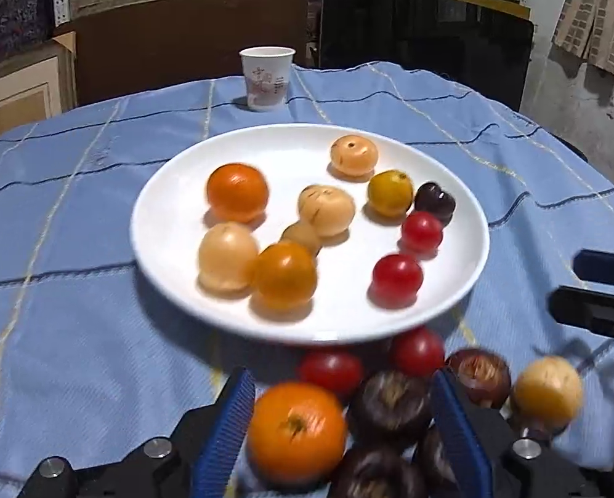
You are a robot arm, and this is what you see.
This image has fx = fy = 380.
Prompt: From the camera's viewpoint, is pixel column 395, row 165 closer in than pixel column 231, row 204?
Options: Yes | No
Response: No

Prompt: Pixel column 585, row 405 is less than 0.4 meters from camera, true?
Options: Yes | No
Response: Yes

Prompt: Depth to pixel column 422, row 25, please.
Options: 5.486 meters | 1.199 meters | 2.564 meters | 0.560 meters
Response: 1.199 meters

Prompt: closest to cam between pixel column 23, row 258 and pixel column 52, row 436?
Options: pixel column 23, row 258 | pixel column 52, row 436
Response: pixel column 52, row 436

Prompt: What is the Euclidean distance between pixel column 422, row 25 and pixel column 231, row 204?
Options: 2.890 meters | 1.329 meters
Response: 1.329 meters

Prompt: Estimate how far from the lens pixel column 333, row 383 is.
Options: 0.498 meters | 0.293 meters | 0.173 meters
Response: 0.173 meters

